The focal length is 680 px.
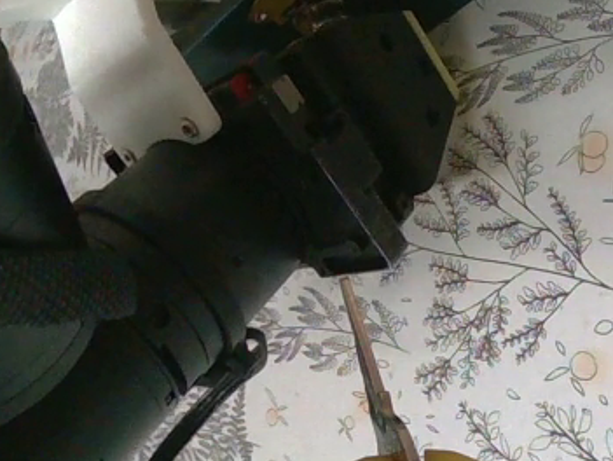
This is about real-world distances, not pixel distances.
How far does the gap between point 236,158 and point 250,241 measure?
24mm

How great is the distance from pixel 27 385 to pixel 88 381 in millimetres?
29

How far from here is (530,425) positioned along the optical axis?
0.699 ft

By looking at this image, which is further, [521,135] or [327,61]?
[521,135]

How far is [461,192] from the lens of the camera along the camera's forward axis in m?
0.25

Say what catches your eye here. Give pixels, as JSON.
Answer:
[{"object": "key", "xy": [378, 385]}]

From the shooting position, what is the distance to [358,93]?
207 mm

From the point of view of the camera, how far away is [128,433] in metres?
0.17

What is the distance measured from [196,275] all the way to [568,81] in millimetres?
135

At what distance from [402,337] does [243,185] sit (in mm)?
102

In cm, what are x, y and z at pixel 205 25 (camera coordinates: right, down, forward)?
(-3.4, -7.1, 24.2)

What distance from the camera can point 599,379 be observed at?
7.71 inches

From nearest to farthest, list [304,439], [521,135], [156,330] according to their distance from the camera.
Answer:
1. [156,330]
2. [521,135]
3. [304,439]

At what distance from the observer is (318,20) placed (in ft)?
0.76

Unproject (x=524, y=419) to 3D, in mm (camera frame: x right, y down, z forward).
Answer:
(71, 62, 214)

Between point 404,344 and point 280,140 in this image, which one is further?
point 404,344

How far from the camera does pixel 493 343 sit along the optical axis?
0.23 metres

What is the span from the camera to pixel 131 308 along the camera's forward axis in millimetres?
147
